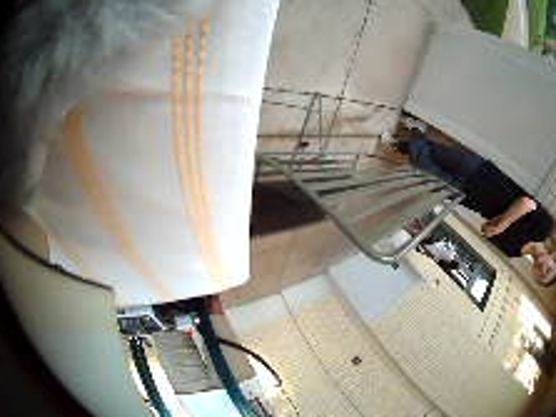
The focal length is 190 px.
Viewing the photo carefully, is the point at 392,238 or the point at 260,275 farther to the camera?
the point at 260,275

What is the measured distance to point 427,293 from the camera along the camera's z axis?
268.7 cm

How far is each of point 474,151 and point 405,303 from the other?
294.0cm

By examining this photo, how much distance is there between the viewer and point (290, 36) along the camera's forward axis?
1.871ft

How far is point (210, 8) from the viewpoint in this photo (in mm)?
48

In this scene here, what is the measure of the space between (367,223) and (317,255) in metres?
2.317

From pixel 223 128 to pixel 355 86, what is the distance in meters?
1.090

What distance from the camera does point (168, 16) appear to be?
45 millimetres

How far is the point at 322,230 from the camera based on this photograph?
195.8cm

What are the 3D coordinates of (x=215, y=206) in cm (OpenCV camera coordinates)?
(-4.3, 0.0, 13.1)

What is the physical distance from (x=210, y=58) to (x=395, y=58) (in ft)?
4.318

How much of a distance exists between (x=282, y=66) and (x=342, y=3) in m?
0.436

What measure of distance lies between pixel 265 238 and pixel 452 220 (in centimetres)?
460.3

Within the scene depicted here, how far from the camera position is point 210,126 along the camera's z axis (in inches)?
3.52

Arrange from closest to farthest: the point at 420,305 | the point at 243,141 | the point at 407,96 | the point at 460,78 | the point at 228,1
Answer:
the point at 228,1 < the point at 243,141 < the point at 460,78 < the point at 407,96 < the point at 420,305

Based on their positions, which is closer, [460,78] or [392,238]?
[392,238]

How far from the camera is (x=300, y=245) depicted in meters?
2.000

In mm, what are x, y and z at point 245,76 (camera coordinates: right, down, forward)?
(-19, -61, 76)

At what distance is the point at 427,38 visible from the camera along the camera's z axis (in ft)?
2.189

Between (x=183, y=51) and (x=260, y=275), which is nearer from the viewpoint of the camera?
(x=183, y=51)

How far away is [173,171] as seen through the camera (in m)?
0.100

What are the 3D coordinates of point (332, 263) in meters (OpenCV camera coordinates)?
(0.855, 0.926, 3.055)

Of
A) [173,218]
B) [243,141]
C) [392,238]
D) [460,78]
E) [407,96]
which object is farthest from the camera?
[407,96]
